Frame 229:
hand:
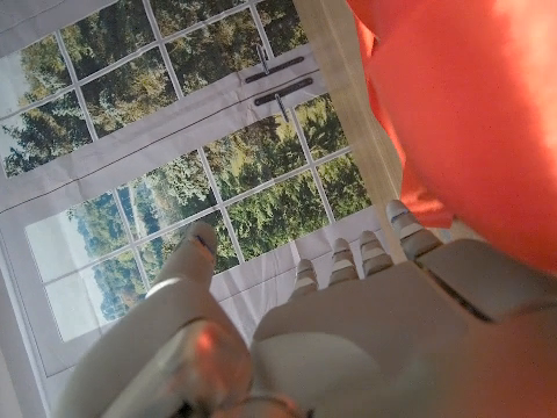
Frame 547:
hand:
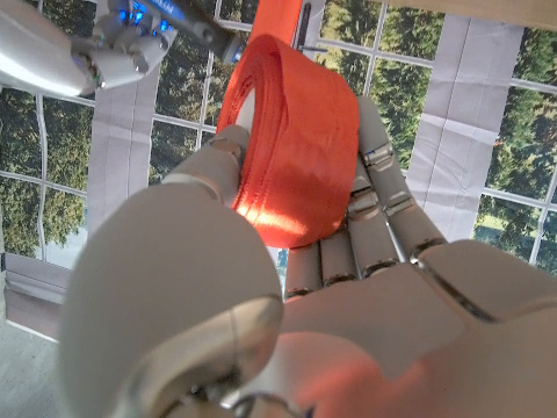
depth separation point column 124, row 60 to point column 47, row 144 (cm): 46.3
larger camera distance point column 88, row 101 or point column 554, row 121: point column 88, row 101
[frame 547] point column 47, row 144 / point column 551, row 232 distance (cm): 114.0
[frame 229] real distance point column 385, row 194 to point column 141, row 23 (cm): 58.8
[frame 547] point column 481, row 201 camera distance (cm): 48.9
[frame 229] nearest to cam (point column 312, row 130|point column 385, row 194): point column 385, row 194
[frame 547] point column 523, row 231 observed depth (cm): 47.8
